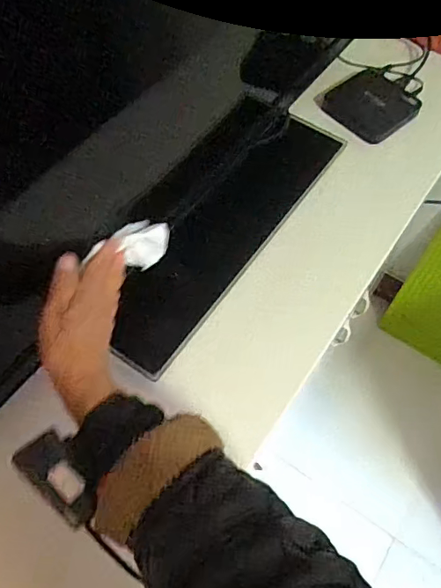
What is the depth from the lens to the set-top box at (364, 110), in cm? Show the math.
Edge pixels: (346, 128), (398, 80)
Real size across the view ≈ 10.3 cm
Apparent size = √((398 - 346)² + (128 - 80)²) = 71 px
Focal length ≈ 500 px
Distance = focal length × real size / apparent size = 500 × 10.3 / 71 = 72.5 cm
